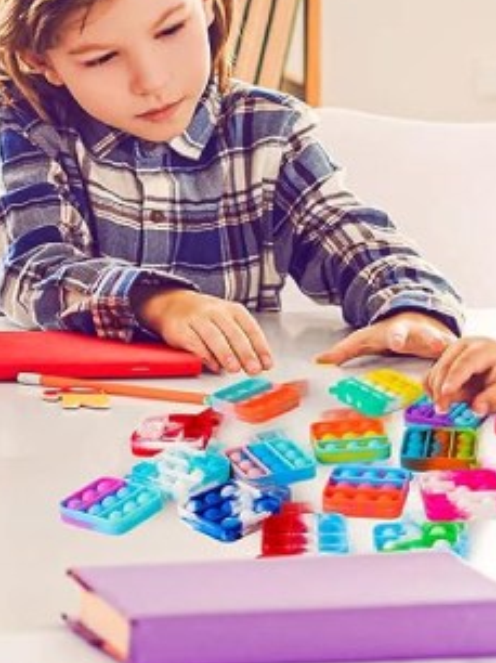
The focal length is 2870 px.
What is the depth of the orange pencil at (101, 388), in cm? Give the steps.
Edges: (15, 377), (208, 398)
Actual size across the view ≈ 14.0 cm
Size in pixels = √((208 - 15)² + (398 - 377)²) = 194 px
Depth = focal length · actual size / size in pixels = 2870 · 14.0 / 194 = 207.1 cm
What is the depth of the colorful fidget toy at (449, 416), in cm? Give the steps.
Edges: (405, 409), (485, 419)
Actual size across the view ≈ 5.5 cm
Size in pixels = √((485 - 405)² + (419 - 409)²) = 81 px
Depth = focal length · actual size / size in pixels = 2870 · 5.5 / 81 = 194.9 cm
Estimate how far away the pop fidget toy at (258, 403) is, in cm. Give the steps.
Edges: (222, 412), (306, 380)
Actual size across the view ≈ 6.4 cm
Size in pixels = √((306 - 222)² + (412 - 380)²) = 90 px
Depth = focal length · actual size / size in pixels = 2870 · 6.4 / 90 = 204.1 cm
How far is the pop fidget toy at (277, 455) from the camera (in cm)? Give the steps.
Edges: (225, 455), (317, 462)
Actual size across the view ≈ 5.9 cm
Size in pixels = √((317 - 225)² + (462 - 455)²) = 92 px
Depth = focal length · actual size / size in pixels = 2870 · 5.9 / 92 = 184.1 cm
